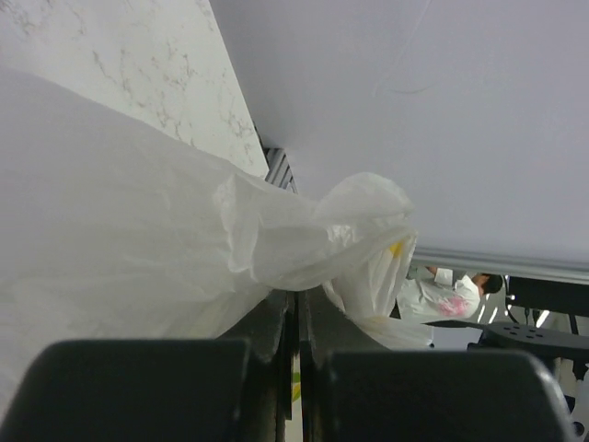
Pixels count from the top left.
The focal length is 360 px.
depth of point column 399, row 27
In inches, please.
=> 18.5in.
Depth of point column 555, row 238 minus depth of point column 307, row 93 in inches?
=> 3.7in.
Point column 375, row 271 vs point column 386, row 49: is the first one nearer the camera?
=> Yes.
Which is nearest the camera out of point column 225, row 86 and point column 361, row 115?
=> Point column 225, row 86.
